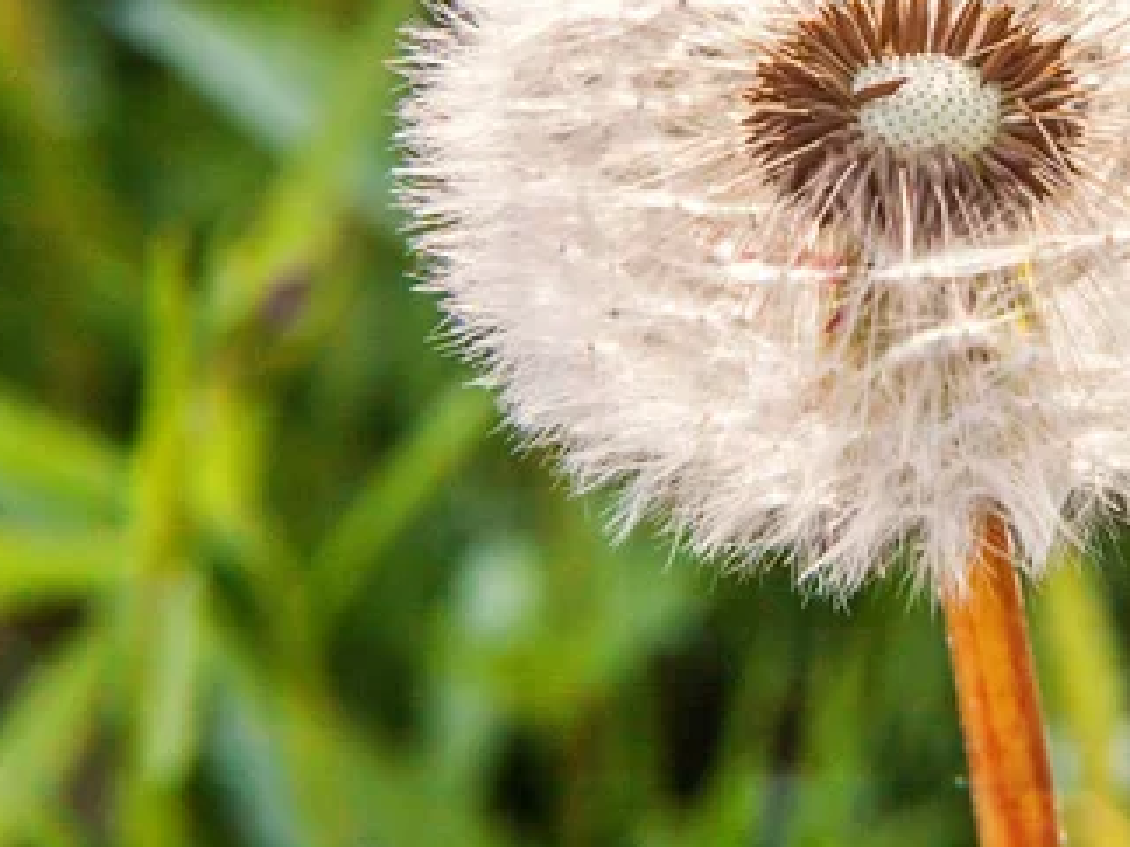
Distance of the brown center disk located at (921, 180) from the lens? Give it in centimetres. 15.8
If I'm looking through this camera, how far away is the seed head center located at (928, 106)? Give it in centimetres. 15.8
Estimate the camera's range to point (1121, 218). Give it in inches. 6.3
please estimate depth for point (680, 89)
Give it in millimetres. 167
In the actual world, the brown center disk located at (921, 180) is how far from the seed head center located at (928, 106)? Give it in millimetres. 3
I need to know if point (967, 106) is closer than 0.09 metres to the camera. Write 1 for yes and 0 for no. 0
